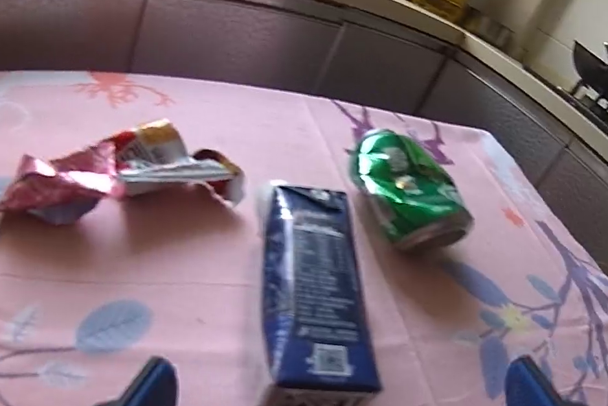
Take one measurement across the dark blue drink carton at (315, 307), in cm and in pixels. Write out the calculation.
Real size ≈ 4.3 cm
Edges: (261, 306), (364, 309)
Size in pixels = √((364 − 261)² + (309 − 306)²) = 103 px
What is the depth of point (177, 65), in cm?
53.9
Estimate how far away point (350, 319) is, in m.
0.162
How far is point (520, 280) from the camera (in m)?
0.343
